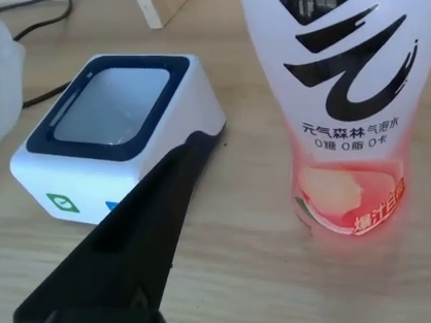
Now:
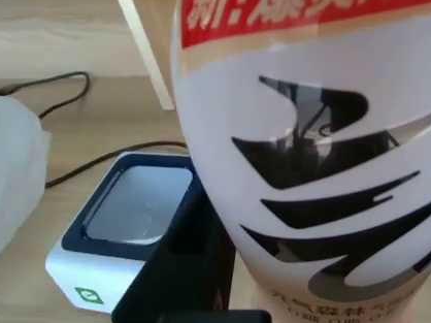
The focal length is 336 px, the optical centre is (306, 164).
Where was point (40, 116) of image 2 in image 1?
[18, 35]
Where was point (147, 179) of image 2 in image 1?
[121, 82]
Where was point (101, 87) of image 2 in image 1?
[85, 8]
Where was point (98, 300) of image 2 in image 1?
[73, 208]
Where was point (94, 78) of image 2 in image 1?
[77, 0]
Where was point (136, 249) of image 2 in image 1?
[107, 149]
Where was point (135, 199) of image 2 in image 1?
[108, 102]
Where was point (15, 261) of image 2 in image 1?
out of view
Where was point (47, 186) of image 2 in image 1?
[25, 105]
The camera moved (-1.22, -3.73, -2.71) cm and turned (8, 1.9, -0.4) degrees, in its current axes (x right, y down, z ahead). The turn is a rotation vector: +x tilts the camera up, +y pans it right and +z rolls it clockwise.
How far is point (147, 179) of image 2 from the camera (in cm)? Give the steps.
Same point in image 1: (121, 82)
Lens distortion: small
With the camera's turn undone = (121, 82) rotated by (-8, -1.9, 0.4) degrees = (111, 128)
Disparity in y = 128 - 179 = -51 px
Pixels from centre = 128 - 164 = -36 px
Depth = (focal length * move down - pixels from centre * move ahead) / disparity = (336 * (-3.73) - (-36) * (-2.71)) / (-51) = (-1253.28 - 97.56) / (-51) = -1350.84 / (-51) = 26.5 cm
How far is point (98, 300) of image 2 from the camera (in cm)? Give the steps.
Same point in image 1: (73, 208)
Lens distortion: small
With the camera's turn undone = (73, 208) rotated by (-8, -1.9, 0.4) degrees = (49, 257)
Disparity in x = 49 - 98 = -49 px
Pixels from centre = 49 - 306 = -257 px
Depth = (focal length * move right - pixels from centre * move ahead) / disparity = (336 * (-1.22) - (-257) * (-2.71)) / (-49) = (-409.92 - 696.47) / (-49) = -1106.39 / (-49) = 22.6 cm
